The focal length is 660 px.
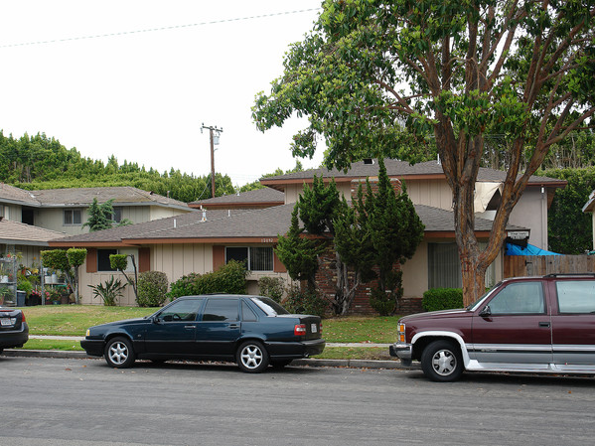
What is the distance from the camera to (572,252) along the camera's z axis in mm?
44173

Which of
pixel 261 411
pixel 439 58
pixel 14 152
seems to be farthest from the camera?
pixel 14 152

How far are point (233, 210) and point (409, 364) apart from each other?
23.1m

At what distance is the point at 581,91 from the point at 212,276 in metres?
13.5

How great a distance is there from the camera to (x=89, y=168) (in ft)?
236

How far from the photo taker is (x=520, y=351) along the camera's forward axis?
10627 mm

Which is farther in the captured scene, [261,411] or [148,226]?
[148,226]

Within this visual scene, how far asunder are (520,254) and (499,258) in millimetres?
2227

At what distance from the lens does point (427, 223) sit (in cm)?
2243

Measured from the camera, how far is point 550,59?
14.7 meters

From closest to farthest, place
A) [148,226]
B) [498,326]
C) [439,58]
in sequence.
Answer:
[498,326] → [439,58] → [148,226]

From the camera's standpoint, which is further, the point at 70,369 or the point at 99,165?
the point at 99,165

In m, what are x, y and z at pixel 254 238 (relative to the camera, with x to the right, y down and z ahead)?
(-1.49, 0.55, 23.10)

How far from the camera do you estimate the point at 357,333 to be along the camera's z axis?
1753 centimetres

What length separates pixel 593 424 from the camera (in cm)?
778

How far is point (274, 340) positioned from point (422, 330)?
2.75 meters

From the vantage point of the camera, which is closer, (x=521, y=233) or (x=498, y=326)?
(x=498, y=326)

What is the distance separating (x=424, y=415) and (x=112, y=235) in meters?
21.3

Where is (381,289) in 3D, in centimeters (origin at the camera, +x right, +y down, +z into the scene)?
(277, 218, 2164)

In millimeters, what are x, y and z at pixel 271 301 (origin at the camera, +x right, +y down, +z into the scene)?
(-522, 1587, 13391)

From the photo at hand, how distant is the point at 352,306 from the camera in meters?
22.1

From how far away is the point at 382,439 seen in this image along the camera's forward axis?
23.1ft

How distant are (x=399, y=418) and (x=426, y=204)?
18998mm
